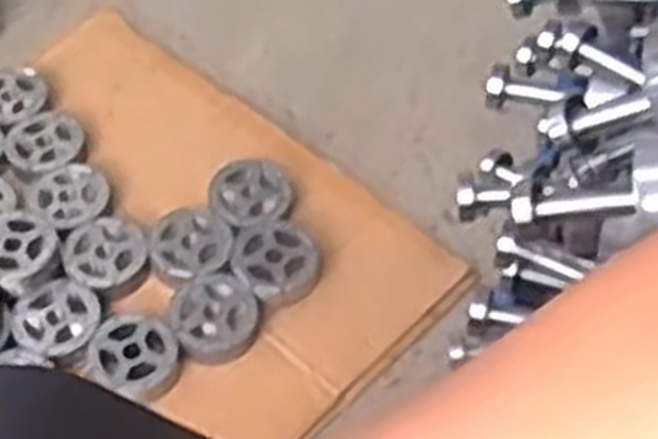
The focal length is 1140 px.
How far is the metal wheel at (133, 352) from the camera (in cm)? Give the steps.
Edges: (85, 358), (182, 358)
True span ≈ 8.4 cm
Span in pixels = 182 − 85 = 97 px
Depth = focal length × true span ÷ span in pixels = 1140 × 8.4 ÷ 97 = 98.7 cm
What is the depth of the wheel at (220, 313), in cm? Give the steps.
Edges: (168, 318), (262, 318)
True span ≈ 8.4 cm
Span in pixels = 262 − 168 = 94 px
Depth = focal length × true span ÷ span in pixels = 1140 × 8.4 ÷ 94 = 101.9 cm
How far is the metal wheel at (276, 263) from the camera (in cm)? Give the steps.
Edges: (230, 263), (322, 263)
True span ≈ 8.5 cm
Span in pixels = 322 − 230 = 92 px
Depth = focal length × true span ÷ span in pixels = 1140 × 8.5 ÷ 92 = 105.3 cm
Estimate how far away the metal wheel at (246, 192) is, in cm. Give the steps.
Edges: (207, 194), (296, 194)
True span ≈ 8.6 cm
Span in pixels = 296 − 207 = 89 px
Depth = focal length × true span ÷ span in pixels = 1140 × 8.6 ÷ 89 = 110.2 cm
